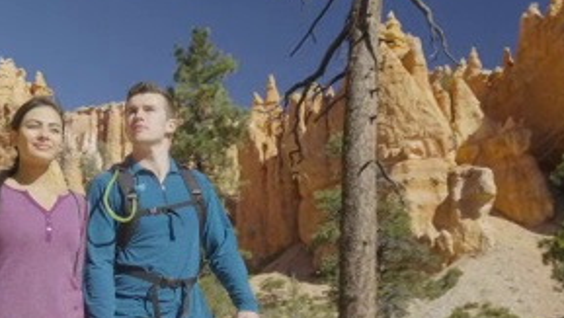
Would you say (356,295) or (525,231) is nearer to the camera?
(356,295)

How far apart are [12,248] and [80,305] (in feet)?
1.34

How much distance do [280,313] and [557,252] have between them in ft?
85.3

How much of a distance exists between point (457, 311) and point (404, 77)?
15.7 metres

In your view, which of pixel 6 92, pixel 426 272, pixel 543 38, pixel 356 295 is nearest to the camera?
pixel 356 295

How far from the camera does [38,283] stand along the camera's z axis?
2.83m

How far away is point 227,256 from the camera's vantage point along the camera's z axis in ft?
12.0

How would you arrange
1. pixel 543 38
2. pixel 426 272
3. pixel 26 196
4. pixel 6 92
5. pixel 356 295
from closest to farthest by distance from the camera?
pixel 26 196
pixel 356 295
pixel 426 272
pixel 543 38
pixel 6 92

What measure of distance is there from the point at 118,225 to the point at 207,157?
21.4 m

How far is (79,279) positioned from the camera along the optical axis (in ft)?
9.82

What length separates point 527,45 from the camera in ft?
164

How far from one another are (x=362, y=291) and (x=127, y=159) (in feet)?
12.8

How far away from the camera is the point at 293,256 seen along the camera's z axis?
48237mm

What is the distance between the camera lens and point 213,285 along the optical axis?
19.3 meters

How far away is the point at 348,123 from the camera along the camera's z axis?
23.8 feet

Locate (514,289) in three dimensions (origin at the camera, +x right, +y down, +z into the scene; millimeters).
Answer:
(11888, 6906, 37383)

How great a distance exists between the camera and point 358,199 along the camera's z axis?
6.92 metres

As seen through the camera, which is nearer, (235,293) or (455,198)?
(235,293)

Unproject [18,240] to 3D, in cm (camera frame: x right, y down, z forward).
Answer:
(-117, 36, 284)

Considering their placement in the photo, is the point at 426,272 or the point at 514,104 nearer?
the point at 426,272

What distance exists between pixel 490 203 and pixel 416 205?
4.68 metres

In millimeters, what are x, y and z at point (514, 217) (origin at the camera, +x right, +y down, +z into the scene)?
(13912, 3678, 44061)

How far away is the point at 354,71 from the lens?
7.25m
